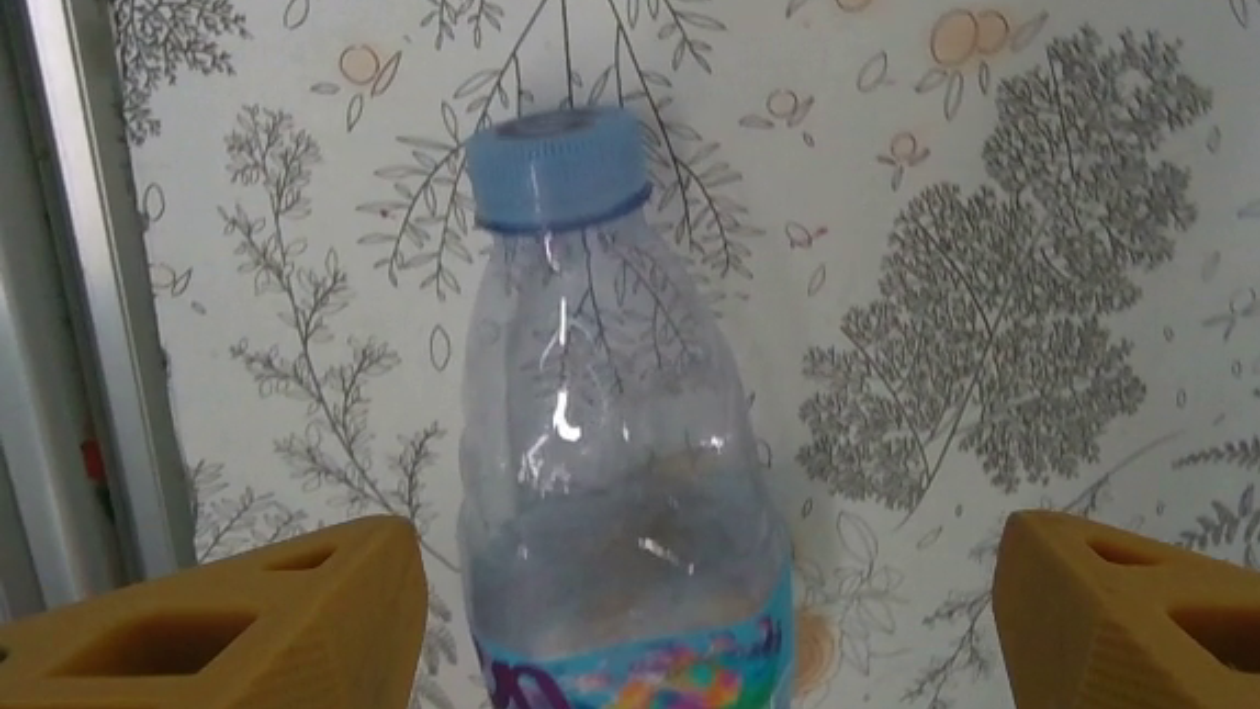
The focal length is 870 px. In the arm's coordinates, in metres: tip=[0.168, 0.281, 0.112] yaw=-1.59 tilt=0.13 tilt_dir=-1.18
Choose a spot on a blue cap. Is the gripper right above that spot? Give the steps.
Blue cap: pixel (549, 172)
Where the gripper would land: (654, 228)
Offset right in the image ≈ -0.018 m
Offset up in the image ≈ 0.023 m
Image right, in the arm's axes = (cos(yaw), sin(yaw)) = (cos(-1.59), sin(-1.59)) = (-0.019, -1.000)
Image up, in the arm's axes = (-sin(yaw), cos(yaw)) = (1.000, -0.019)
Move = offset right × image right + offset up × image up = -0.018 × (-0.019, -1.000) + 0.023 × (1.000, -0.019) = (0.023, 0.018) m
Target = tip + move = (0.168, 0.281) + (0.023, 0.018) = (0.191, 0.299) m
Length of the move = √(0.023² + 0.018²) = 0.029 m
Lined up (within 0.02 m)? 0.029 ≥ 0.02, so no
